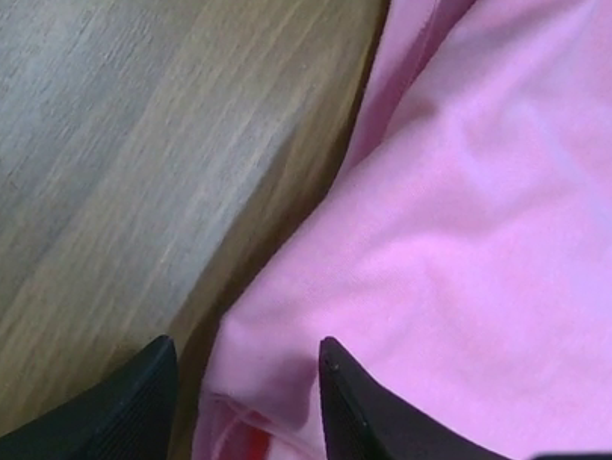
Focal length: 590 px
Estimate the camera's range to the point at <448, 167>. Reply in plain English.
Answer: It's 17.4 centimeters away.
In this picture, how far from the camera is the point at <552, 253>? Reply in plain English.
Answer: 21.1 centimeters or so.
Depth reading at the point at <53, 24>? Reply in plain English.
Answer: Depth: 14.3 centimeters.
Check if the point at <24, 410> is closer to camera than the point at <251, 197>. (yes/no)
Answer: Yes.
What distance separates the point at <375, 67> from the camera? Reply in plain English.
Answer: The camera is 20.1 centimeters from the point at <375, 67>.
